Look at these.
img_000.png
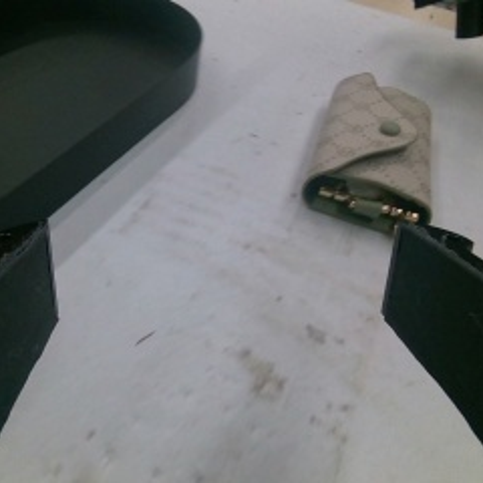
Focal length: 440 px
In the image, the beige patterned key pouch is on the right.
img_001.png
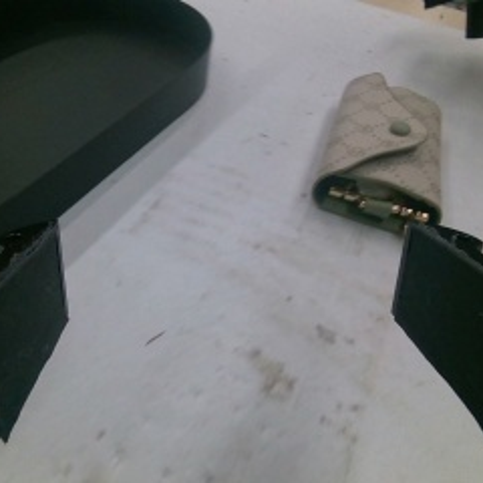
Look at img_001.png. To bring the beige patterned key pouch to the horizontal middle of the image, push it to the left.
